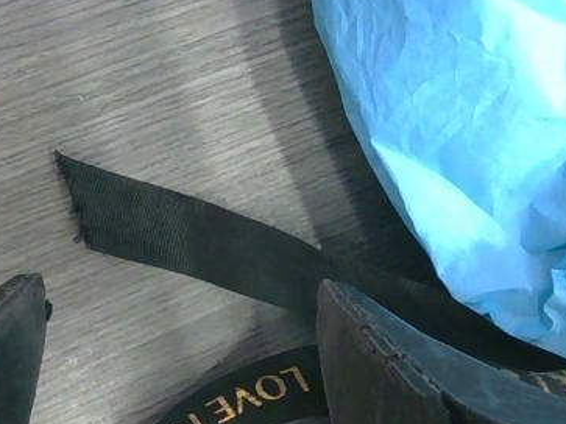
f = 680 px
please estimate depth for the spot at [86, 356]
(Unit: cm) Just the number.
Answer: 20.7
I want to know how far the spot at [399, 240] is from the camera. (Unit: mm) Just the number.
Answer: 249
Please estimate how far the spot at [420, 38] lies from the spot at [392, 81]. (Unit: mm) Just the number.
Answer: 15
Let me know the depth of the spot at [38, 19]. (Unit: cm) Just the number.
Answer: 19.0
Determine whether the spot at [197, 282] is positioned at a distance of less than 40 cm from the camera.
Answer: yes
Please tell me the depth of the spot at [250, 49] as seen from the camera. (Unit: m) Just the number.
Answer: 0.218
